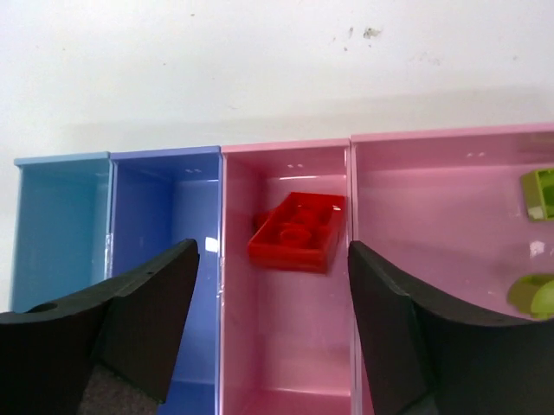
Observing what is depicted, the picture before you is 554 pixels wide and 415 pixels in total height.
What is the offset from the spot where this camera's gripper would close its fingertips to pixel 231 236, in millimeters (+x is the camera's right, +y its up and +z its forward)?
(-26, 0, 54)

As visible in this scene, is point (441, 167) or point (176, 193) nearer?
point (441, 167)

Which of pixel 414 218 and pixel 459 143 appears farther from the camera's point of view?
pixel 414 218

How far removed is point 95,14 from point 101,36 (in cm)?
2.5

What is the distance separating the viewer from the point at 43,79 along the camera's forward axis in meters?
0.32

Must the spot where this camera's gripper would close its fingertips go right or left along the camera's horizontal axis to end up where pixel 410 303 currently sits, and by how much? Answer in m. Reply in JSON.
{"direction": "right", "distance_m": 0.036}

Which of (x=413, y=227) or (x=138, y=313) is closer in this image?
(x=138, y=313)

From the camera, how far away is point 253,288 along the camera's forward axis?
0.802 ft

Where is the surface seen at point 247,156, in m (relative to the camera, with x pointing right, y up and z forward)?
(-0.023, 0.029, 0.205)

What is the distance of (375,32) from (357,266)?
0.21 meters

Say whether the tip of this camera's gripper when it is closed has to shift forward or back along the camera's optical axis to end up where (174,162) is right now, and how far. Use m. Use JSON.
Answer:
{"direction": "forward", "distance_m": 0.070}

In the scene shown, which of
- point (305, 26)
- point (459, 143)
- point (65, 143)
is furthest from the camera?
point (65, 143)

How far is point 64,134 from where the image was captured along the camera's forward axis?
1.022 feet

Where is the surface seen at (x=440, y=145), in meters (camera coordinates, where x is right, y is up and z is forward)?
(0.086, 0.033, 0.186)

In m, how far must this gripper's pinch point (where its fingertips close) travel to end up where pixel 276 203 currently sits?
0.11

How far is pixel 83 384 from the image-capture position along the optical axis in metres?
0.07

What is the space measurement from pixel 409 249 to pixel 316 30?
7.28 inches

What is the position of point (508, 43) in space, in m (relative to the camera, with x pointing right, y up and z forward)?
(0.159, 0.115, 0.239)

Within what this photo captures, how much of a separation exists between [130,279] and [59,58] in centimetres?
32.7

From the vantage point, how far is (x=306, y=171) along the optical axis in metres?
0.24

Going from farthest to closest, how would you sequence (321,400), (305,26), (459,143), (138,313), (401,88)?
(305,26)
(401,88)
(321,400)
(459,143)
(138,313)

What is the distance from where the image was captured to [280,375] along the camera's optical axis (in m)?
0.25

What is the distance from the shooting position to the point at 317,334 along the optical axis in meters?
0.24

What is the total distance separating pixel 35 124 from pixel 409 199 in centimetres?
34.3

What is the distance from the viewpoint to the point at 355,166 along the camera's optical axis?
0.18 metres

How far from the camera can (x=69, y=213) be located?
0.27 meters

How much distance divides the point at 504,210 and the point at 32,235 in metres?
0.33
